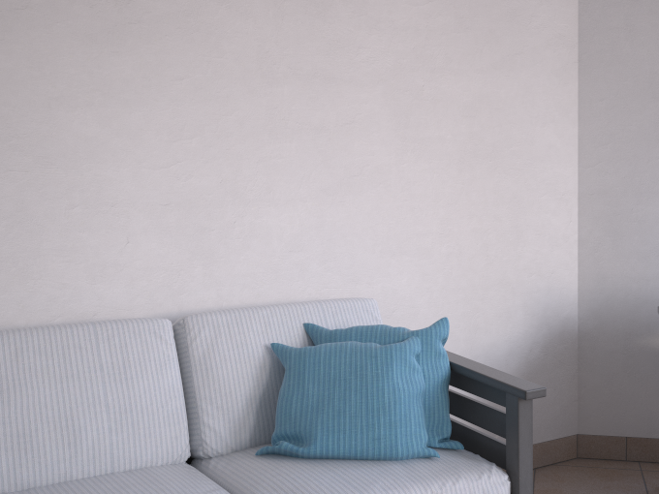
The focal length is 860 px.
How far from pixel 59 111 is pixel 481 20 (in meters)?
1.54

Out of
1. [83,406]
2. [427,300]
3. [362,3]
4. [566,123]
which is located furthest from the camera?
[566,123]

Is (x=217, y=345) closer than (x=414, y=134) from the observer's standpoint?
Yes

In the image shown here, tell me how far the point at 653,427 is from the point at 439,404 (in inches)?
57.4

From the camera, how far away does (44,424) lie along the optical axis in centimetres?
211

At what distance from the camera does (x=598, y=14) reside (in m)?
3.30

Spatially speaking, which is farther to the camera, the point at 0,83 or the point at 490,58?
the point at 490,58

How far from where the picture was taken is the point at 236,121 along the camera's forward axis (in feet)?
8.64

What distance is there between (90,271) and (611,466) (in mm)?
2149

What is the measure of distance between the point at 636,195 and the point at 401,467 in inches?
67.5

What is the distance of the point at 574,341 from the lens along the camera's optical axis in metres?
3.41

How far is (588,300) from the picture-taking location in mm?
3399

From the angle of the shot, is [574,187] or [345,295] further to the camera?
[574,187]

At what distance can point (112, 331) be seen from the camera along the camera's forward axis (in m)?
2.28

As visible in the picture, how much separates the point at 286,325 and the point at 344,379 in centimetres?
31

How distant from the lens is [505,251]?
3.20m

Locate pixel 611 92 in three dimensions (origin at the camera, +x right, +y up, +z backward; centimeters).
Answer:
(111, 60, -331)

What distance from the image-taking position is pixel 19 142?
7.63 ft

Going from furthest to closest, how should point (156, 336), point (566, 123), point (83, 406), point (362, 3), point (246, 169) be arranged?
point (566, 123) → point (362, 3) → point (246, 169) → point (156, 336) → point (83, 406)

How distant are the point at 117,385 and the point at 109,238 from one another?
1.48 ft

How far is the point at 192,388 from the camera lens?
2.35m

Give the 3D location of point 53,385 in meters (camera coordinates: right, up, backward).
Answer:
(-0.68, -0.34, -2.16)

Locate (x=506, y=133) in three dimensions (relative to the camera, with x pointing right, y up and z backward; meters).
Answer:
(0.66, 0.42, -3.17)
